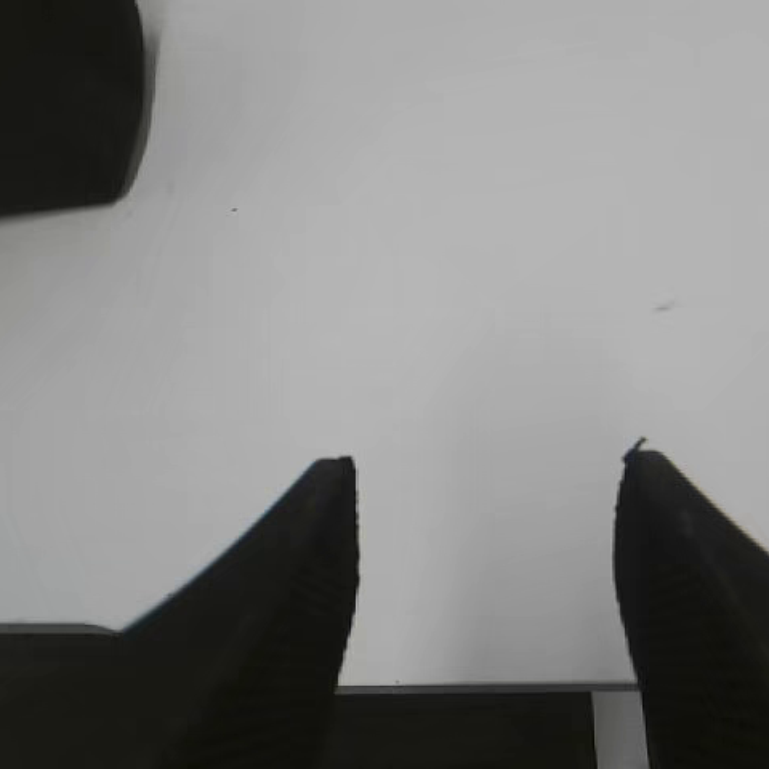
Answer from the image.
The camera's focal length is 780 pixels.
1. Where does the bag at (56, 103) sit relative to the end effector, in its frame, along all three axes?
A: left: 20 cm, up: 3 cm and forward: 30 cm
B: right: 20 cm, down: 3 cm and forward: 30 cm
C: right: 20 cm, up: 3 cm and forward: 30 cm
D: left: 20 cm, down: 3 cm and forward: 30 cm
A
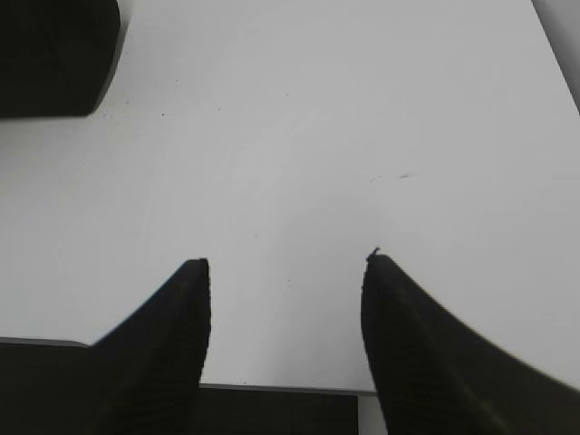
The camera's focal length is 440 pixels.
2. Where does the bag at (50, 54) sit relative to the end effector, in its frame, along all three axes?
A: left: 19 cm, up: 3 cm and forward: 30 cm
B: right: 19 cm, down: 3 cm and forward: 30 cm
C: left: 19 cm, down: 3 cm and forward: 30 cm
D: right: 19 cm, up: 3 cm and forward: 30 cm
A
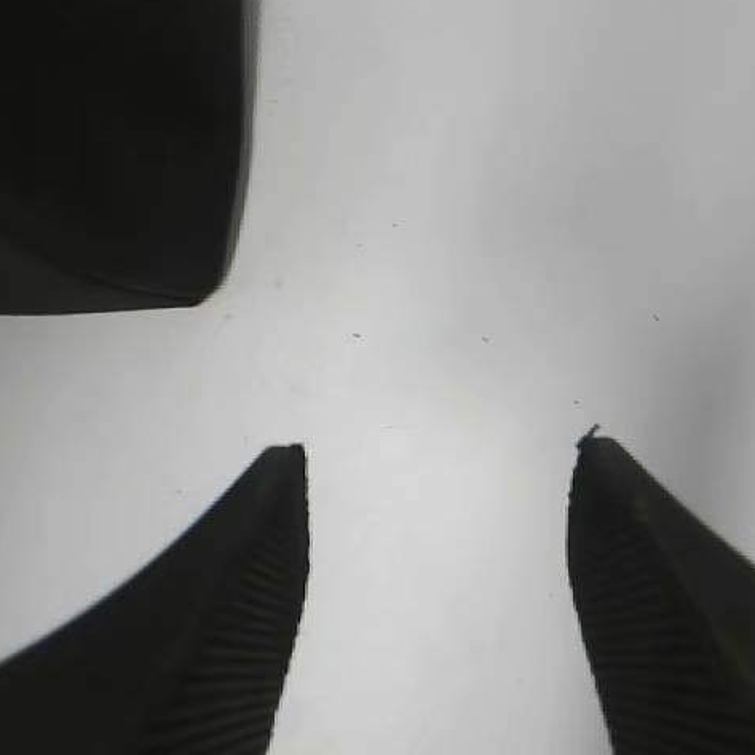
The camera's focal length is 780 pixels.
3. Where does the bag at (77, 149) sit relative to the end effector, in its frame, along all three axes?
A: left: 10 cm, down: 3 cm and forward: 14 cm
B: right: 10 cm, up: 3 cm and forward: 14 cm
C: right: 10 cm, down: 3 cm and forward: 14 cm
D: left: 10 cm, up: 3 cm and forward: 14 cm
D
